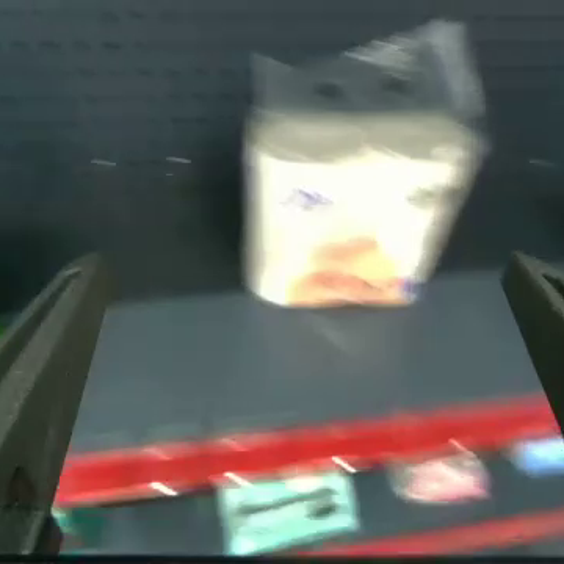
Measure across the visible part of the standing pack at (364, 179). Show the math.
Physical span ≈ 21.7 cm
Edge pixels: (362, 45), (366, 304)
Span in pixels = sqrt((366 - 362)^2 + (304 - 45)^2) = 259 px
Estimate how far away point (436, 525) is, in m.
0.777
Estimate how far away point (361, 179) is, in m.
0.375
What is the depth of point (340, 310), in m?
0.485
